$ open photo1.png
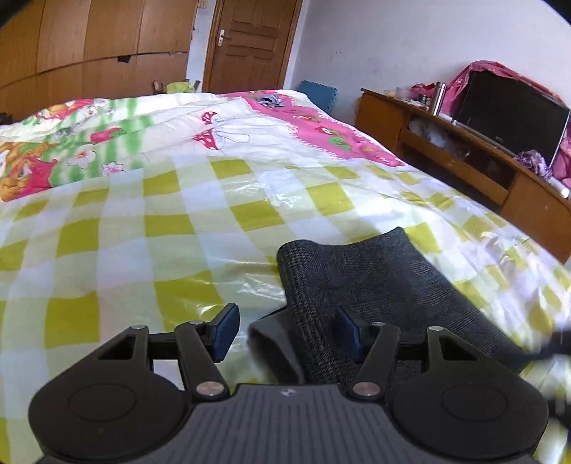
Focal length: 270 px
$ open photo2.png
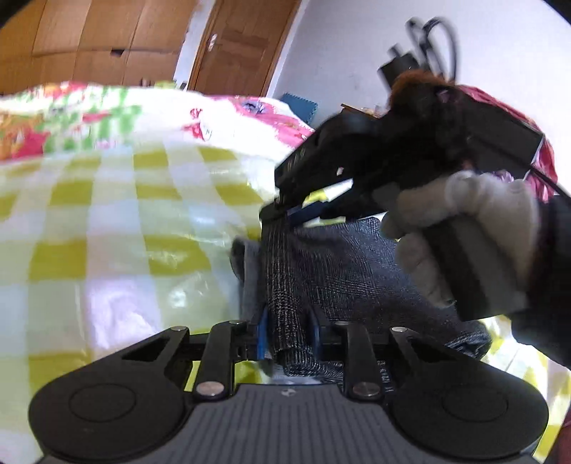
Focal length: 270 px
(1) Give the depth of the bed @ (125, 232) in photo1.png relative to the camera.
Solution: about 25 cm
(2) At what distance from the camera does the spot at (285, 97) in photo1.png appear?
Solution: about 107 cm
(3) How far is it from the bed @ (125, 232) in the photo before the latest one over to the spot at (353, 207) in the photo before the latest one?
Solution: about 30 cm
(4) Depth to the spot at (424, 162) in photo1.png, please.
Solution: about 108 cm
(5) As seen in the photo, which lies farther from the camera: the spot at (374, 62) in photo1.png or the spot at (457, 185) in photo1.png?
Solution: the spot at (374, 62) in photo1.png
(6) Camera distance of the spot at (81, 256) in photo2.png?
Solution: about 17 cm
